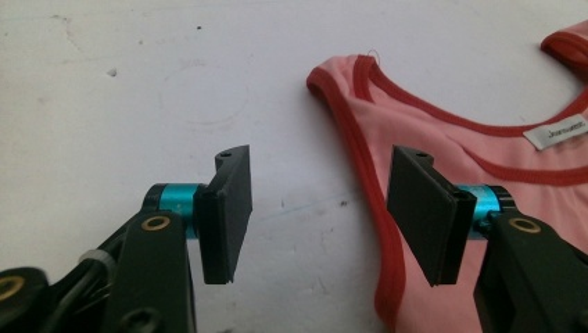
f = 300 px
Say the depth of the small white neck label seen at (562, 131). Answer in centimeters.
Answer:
20.5 centimeters or so.
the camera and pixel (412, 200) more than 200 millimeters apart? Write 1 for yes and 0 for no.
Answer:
0
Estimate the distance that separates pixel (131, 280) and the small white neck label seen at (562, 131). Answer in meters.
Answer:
Roughly 0.265 meters in a straight line.
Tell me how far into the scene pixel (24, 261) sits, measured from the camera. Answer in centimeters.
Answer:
It's about 11.2 centimeters away.
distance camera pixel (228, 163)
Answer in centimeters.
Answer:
Close to 9.3 centimeters.
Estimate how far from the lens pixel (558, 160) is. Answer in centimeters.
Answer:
18.9 centimeters, roughly.
